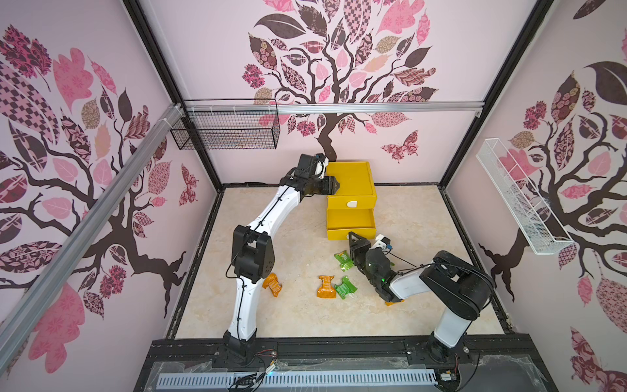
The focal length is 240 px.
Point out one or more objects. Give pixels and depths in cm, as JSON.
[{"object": "white wire shelf basket", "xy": [506, 182], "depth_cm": 85.8}, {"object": "black wire basket", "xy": [191, 130], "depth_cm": 99.7}]
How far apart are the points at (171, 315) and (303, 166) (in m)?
0.738
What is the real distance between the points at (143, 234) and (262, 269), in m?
0.466
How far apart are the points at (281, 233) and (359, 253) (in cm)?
39.7
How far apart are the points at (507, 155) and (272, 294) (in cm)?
99.1
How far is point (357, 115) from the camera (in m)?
1.009
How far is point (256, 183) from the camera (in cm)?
125.0
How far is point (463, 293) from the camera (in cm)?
47.9
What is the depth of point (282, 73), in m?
0.881
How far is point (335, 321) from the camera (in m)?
0.820
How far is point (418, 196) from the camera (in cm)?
119.3
